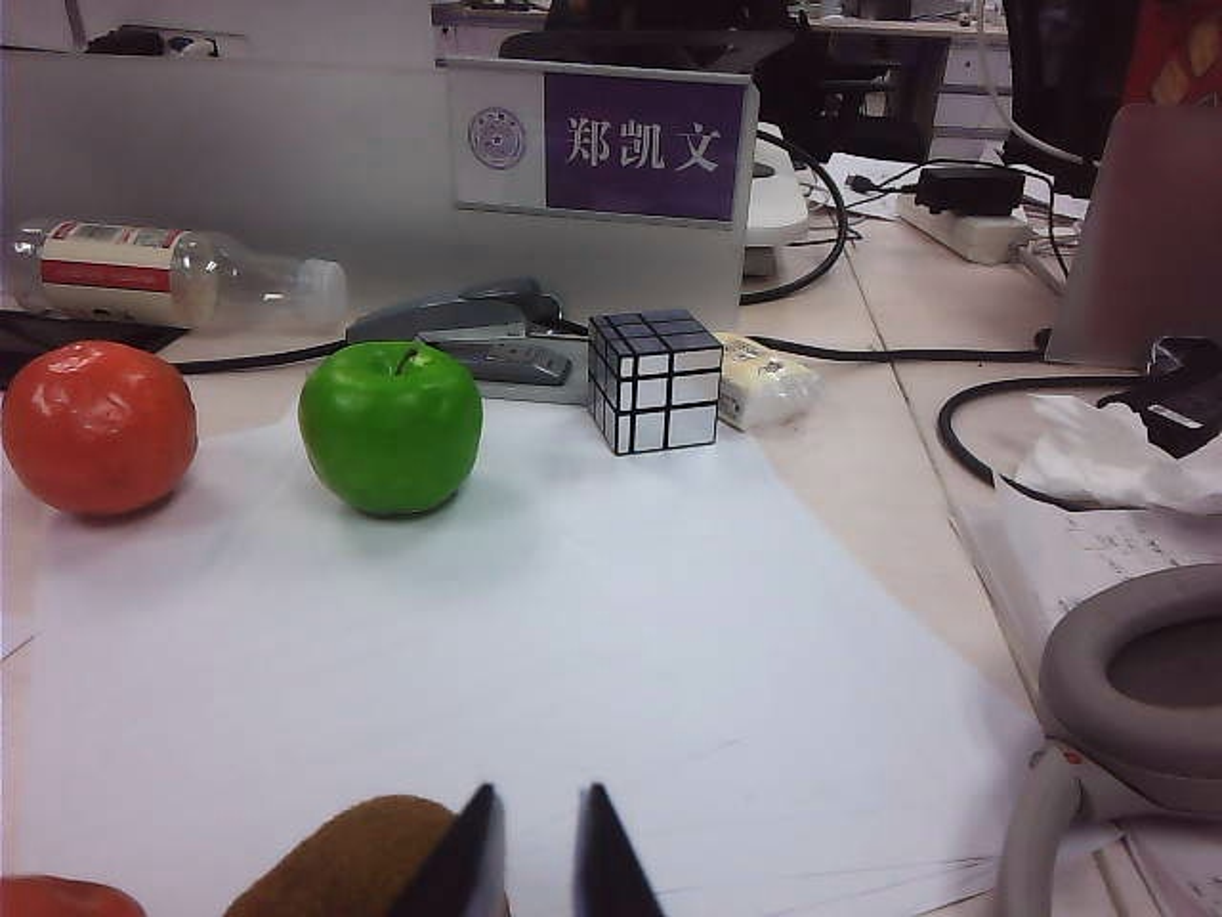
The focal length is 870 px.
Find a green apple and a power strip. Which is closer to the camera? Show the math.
Green apple: at (388, 409), depth ~ 36.8 cm
Power strip: at (986, 239), depth ~ 76.6 cm
Comparison: 36.8 < 76.6
Answer: green apple
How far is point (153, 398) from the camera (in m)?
0.38
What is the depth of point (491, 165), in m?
0.55
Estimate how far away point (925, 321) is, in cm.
64.6
